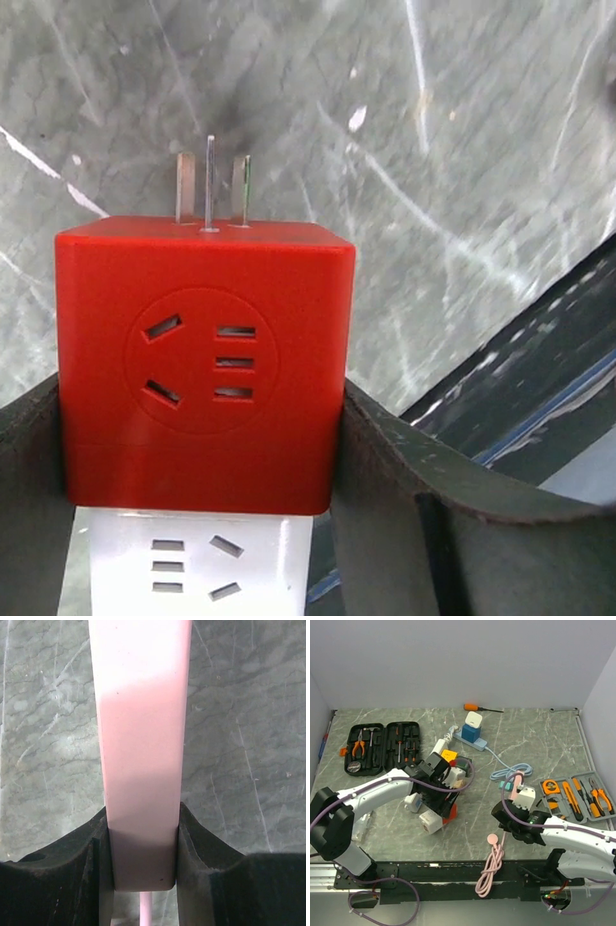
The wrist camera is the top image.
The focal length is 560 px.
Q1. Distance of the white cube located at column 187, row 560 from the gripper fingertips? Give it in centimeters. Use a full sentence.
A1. The white cube located at column 187, row 560 lies roughly 4.6 centimeters from the fingertips.

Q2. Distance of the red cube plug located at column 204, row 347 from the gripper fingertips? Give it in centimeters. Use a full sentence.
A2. The red cube plug located at column 204, row 347 lies roughly 3.7 centimeters from the fingertips.

